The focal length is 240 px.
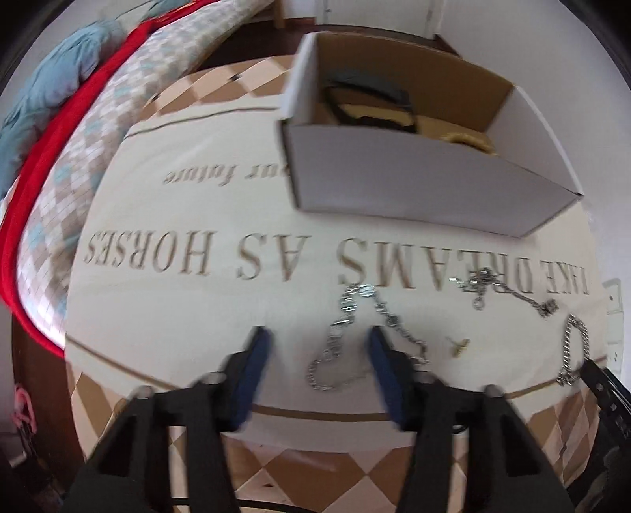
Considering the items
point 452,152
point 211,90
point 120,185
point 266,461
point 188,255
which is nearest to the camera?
point 452,152

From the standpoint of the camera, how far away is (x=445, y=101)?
15.4 centimetres

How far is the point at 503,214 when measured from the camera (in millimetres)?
116

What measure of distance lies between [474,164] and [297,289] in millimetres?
112

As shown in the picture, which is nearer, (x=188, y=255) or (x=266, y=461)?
(x=266, y=461)

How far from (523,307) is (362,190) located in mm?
144

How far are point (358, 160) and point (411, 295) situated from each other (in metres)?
0.080

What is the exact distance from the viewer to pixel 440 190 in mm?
108

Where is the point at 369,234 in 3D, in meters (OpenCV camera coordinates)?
(0.031, -0.020, 0.143)

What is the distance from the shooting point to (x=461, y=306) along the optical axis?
0.129 meters

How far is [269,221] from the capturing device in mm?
147

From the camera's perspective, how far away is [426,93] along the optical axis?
15.2 cm

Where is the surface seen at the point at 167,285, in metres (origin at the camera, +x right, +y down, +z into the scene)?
(-0.098, 0.012, 0.136)

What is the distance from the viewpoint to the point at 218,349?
0.410 ft

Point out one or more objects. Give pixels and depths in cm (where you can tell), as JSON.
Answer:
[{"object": "open white cardboard box", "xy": [414, 190], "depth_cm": 11.2}, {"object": "thin silver chain", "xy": [334, 346]}, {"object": "black band", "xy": [367, 99]}, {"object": "red blanket", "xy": [51, 130]}, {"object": "small gold earring", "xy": [458, 347], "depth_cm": 12.2}]

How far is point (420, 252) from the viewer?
0.457 feet

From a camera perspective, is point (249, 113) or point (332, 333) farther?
point (249, 113)

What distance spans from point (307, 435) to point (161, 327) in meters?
0.110
